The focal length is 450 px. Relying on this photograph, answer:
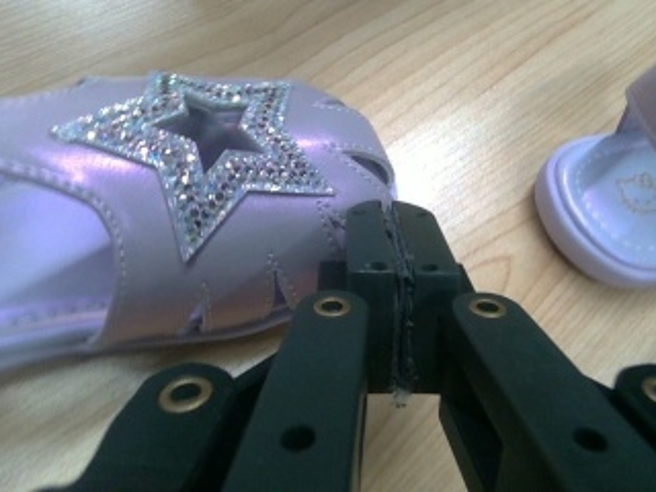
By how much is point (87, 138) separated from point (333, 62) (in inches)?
4.08

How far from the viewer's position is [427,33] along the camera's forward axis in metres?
0.18

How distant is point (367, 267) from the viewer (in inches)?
3.21

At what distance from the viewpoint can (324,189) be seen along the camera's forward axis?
9.5cm

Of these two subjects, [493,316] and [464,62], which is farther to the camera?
[464,62]

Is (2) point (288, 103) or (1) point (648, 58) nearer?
(2) point (288, 103)

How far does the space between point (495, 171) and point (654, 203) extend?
0.164ft

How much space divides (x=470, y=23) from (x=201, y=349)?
0.550 ft

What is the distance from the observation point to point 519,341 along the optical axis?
6.6 cm

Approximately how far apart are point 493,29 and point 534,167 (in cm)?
7.0

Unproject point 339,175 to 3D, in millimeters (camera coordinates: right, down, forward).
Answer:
(3, -15, 97)

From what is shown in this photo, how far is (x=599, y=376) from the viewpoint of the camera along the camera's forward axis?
0.414 feet

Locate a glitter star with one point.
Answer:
(201, 154)

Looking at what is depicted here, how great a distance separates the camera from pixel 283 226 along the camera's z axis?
3.86 inches

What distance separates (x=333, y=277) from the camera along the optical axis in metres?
0.09

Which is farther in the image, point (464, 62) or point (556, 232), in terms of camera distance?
point (464, 62)

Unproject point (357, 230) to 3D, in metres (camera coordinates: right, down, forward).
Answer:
(0.006, -0.003, 0.092)

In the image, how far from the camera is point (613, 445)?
4.7cm
